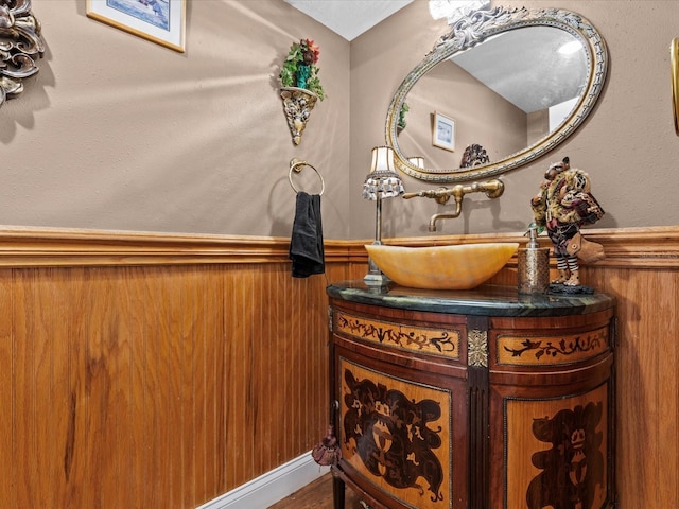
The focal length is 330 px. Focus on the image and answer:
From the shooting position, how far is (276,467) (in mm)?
1494

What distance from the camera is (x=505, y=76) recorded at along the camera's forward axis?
131cm

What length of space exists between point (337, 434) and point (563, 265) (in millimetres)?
948

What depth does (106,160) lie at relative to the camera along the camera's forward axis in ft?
3.54

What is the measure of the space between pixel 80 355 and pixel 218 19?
1350mm

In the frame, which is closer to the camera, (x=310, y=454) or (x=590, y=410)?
(x=590, y=410)

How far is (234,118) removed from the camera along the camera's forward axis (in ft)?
4.56

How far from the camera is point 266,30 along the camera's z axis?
1.50 m

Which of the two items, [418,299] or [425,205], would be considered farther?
[425,205]

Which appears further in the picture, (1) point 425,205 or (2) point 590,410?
(1) point 425,205

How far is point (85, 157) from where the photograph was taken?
1.04 meters

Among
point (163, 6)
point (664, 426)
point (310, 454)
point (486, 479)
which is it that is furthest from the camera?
point (310, 454)

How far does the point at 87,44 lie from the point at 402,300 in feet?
4.14

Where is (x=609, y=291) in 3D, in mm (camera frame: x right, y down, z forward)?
(864, 117, 1053)

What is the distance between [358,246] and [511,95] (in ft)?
3.15

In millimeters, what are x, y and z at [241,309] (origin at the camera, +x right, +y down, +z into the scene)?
(-416, 232, 1396)

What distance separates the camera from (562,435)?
0.80m

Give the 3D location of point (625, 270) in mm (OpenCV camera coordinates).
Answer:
(894, 51, 1028)

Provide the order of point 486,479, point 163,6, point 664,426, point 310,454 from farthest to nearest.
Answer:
1. point 310,454
2. point 163,6
3. point 664,426
4. point 486,479

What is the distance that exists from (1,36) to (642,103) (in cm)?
187

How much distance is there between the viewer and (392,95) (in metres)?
1.68

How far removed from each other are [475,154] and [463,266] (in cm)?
62

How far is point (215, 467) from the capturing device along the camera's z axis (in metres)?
1.31
